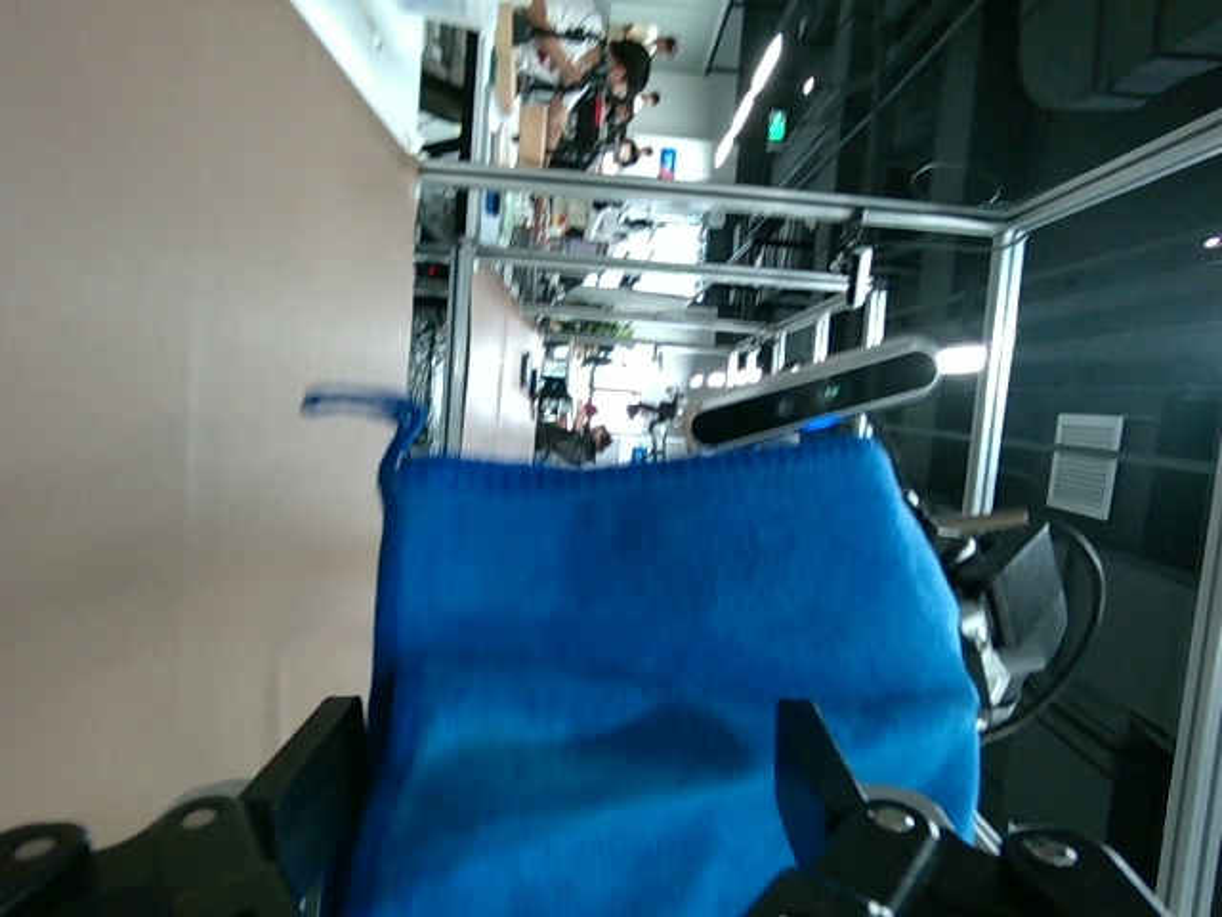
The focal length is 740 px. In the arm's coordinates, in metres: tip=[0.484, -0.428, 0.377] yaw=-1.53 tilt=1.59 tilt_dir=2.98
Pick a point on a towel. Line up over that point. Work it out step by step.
Towel: at (650, 669)
Where the gripper would land: (570, 746)
Gap right in the picture ~ 0.018 m
Gap up in the picture ~ -0.005 m (measured parallel to the ground, though from here the point appears above the landing spot)
Picture right, in the arm's axes = (cos(yaw), sin(yaw)) = (cos(-1.53), sin(-1.53)) = (0.041, -0.999)
Picture up, in the arm's axes = (-sin(yaw), cos(yaw)) = (0.999, 0.041)
Move = gap right * picture right + gap up * picture up = 0.018 * (0.041, -0.999) + (-0.005) * (0.999, 0.041) = (-0.004, -0.018) m
Target = tip + move = (0.484, -0.428) + (-0.004, -0.018) = (0.480, -0.446) m
Length of the move = sqrt((-0.004)**2 + (-0.018)**2) = 0.018 m
Already lined up (within 0.02 m)? 0.018 < 0.02, so yes
